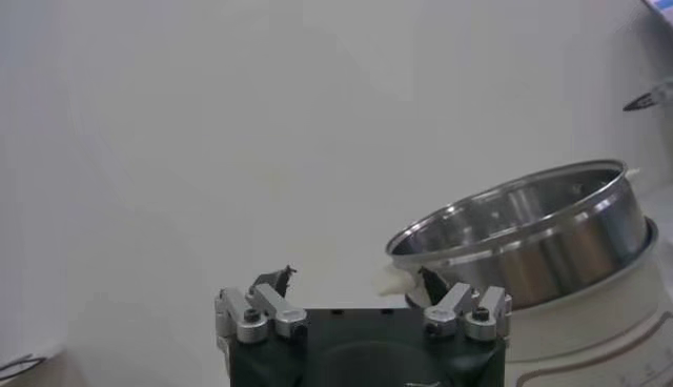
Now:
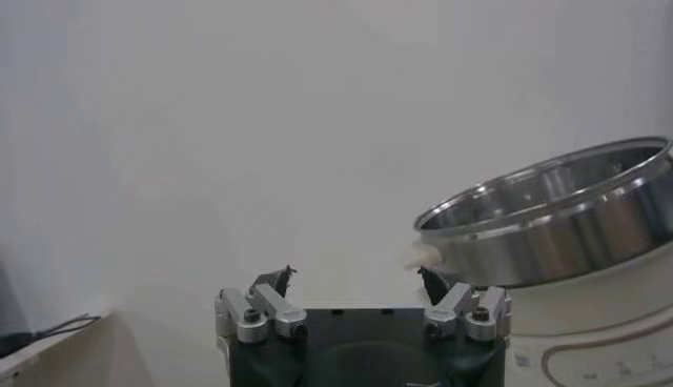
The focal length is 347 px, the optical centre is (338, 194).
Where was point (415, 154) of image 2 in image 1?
[385, 174]
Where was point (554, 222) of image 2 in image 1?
[524, 247]
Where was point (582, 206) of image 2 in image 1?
[549, 231]
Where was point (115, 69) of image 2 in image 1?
[68, 87]
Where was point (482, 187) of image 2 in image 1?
[451, 207]
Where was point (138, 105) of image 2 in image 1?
[93, 125]
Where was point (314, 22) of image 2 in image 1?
[282, 42]
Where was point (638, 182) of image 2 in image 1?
[600, 206]
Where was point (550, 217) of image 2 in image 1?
[520, 242]
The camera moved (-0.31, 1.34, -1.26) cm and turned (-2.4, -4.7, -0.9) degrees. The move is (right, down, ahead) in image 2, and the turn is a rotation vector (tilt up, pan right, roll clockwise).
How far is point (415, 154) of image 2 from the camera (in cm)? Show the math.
Same point in image 1: (385, 174)
Lens distortion: small
With the camera's turn undone = (385, 174) rotated by (2.4, 4.7, 0.9) degrees = (415, 160)
Disparity in y = 160 - 154 = 6 px, too small to triangulate
Estimated depth ~ 71.3 cm
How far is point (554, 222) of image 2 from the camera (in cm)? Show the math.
Same point in image 1: (524, 247)
Lens distortion: small
With the camera's turn undone = (524, 247) rotated by (2.4, 4.7, 0.9) degrees = (560, 238)
Disparity in y = 238 - 222 = 16 px
Pixels from centre = 238 - 194 = 44 px
Depth = (focal length * move down - pixels from centre * move ahead) / disparity = (347 * 1.34 - 44 * (-1.26)) / 16 = (464.98 - (-55.44)) / 16 = 520.42 / 16 = 32.5 cm
